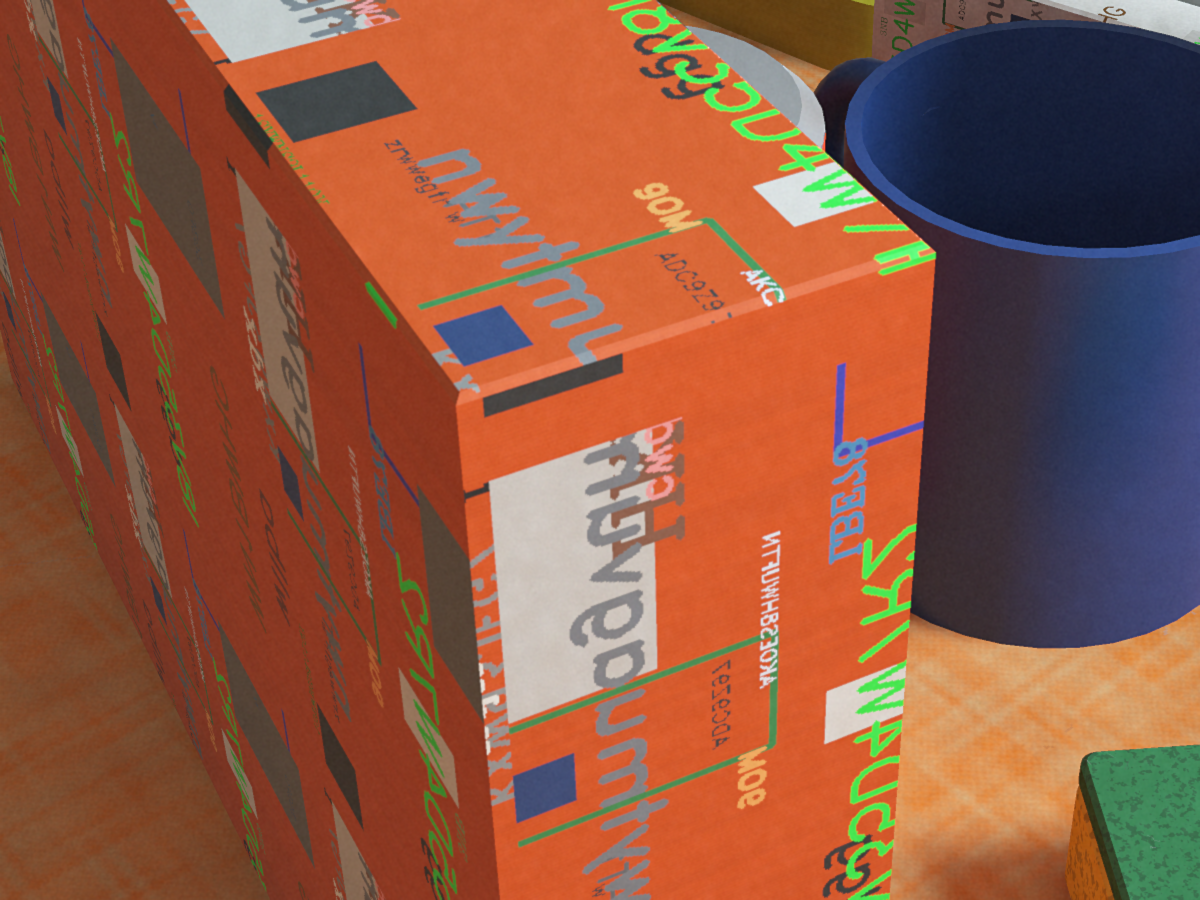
**I'd like to know which is nearer the camera: the point at <970, 215> or the mug located at <1046, 330>. Answer in a sentence.**
Between the point at <970, 215> and the mug located at <1046, 330>, the one closer to the camera is the mug located at <1046, 330>.

**What's the distance from my viewpoint to the point at <835, 810>? In centimetres, please. Tell me briefly.**
The point at <835, 810> lies at roughly 27.5cm from the camera.

**Does the point at <797, 166> sit beyond the 10cm mark from the camera?**
yep

**How much distance separates the camera from the point at <115, 557>? In centimetres, please. Tell me briefly.**
From the lens, the point at <115, 557> is about 47.1cm away.

**Would you say the point at <1028, 483> or the point at <468, 397> is farther from the camera? Answer in a sentence.**
Given the point at <1028, 483> and the point at <468, 397>, the farther one from the lens is the point at <1028, 483>.

**Tell me the distance from the camera to the point at <505, 48>. In centimetres, please. Tell me briefly.**
From the lens, the point at <505, 48> is about 26.3cm away.

